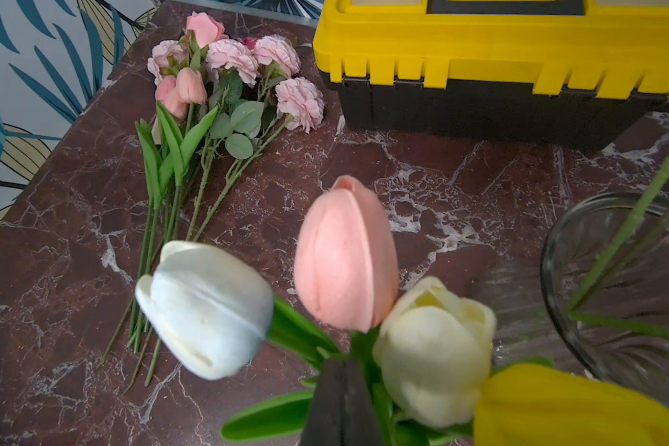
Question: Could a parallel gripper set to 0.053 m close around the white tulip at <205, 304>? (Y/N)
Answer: Y

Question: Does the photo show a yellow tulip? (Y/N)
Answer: Y

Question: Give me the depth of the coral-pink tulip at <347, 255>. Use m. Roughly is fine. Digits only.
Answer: 0.09

